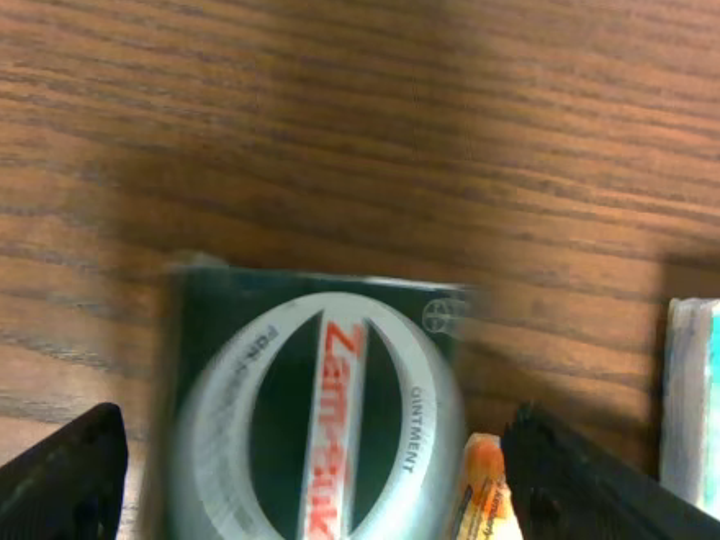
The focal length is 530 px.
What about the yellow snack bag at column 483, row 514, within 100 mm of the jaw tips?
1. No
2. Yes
2. Yes
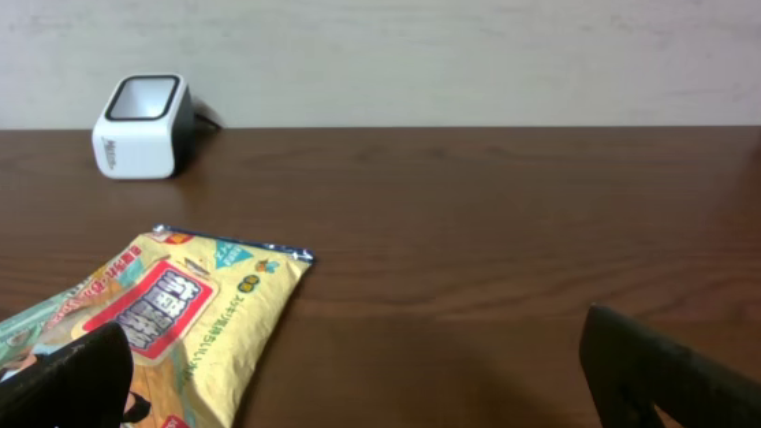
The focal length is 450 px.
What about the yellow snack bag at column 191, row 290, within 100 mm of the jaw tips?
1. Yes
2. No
2. No
